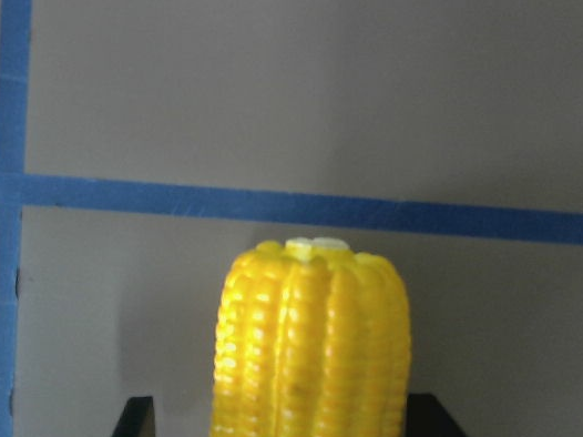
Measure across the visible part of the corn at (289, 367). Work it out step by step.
Actual span: about 4.8 cm
Edge pixels: (214, 363), (407, 375)
Apparent span = sqrt((407 - 214)^2 + (375 - 363)^2) = 193 px
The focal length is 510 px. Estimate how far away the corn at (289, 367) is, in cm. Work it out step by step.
Distance = focal length * actual span / apparent span = 510 * 4.8 / 193 = 12.7 cm
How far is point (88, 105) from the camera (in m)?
0.161
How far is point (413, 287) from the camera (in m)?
0.161
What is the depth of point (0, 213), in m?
0.164
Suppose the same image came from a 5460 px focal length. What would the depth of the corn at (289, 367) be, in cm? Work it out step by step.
Distance = focal length * actual span / apparent span = 5460 * 4.8 / 193 = 135.8 cm
